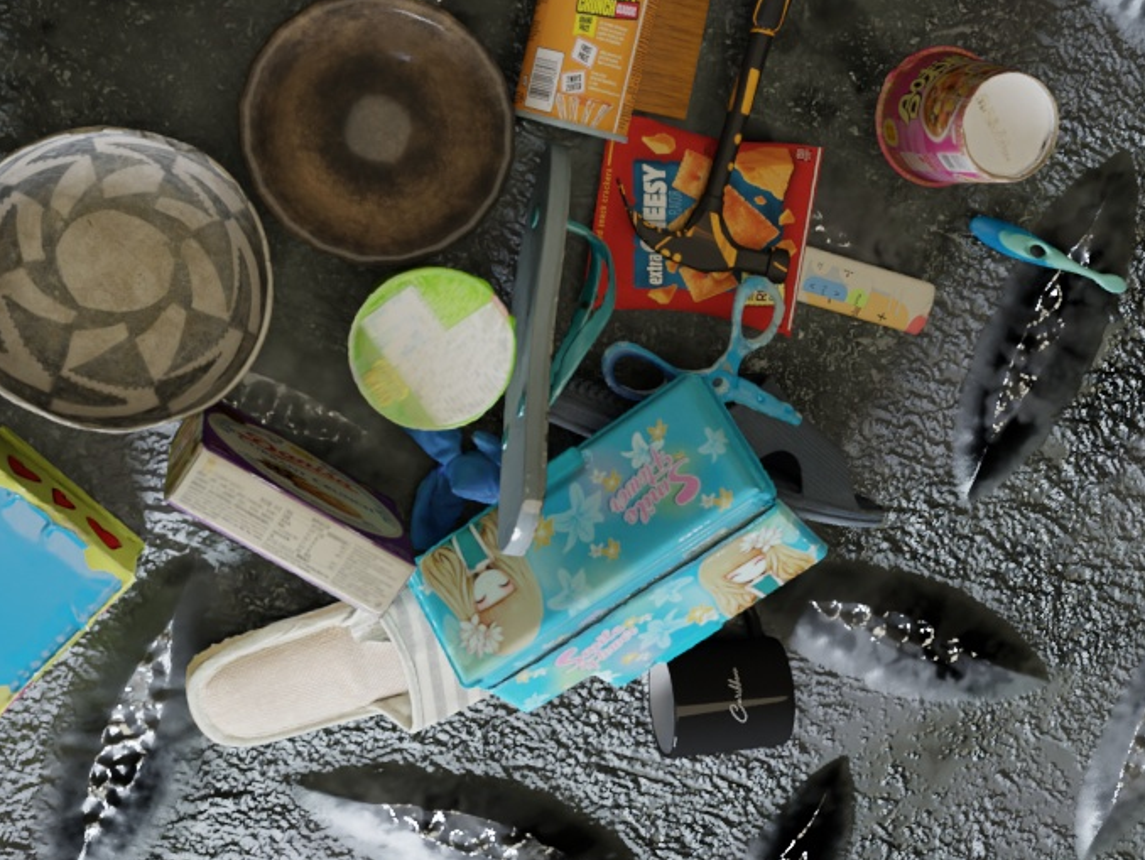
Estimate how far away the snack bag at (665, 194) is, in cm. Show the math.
Opposite edges: (594, 207), (807, 243)
Physical size parallel to the image plane ≈ 14.3 cm
Size in pixels = √((807 - 594)² + (243 - 207)²) = 216 px
Focal length ≈ 1550 px
Depth = focal length × physical size / size in pixels = 1550 × 14.3 / 216 = 102.6 cm
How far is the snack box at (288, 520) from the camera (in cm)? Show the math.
Opposite edges: (173, 441), (411, 573)
Physical size parallel to the image plane ≈ 16.6 cm
Size in pixels = √((411 - 173)² + (573 - 441)²) = 272 px
Depth = focal length × physical size / size in pixels = 1550 × 16.6 / 272 = 94.6 cm
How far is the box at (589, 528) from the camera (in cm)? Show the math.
Opposite edges: (448, 666), (758, 456)
Physical size parallel to the image plane ≈ 23.2 cm
Size in pixels = √((758 - 448)² + (666 - 456)²) = 374 px
Depth = focal length × physical size / size in pixels = 1550 × 23.2 / 374 = 96.1 cm
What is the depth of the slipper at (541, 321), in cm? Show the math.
Opposite edges: (569, 149), (515, 555)
Physical size parallel to the image plane ≈ 25.2 cm
Size in pixels = √((569 - 515)² + (555 - 149)²) = 410 px
Depth = focal length × physical size / size in pixels = 1550 × 25.2 / 410 = 95.3 cm
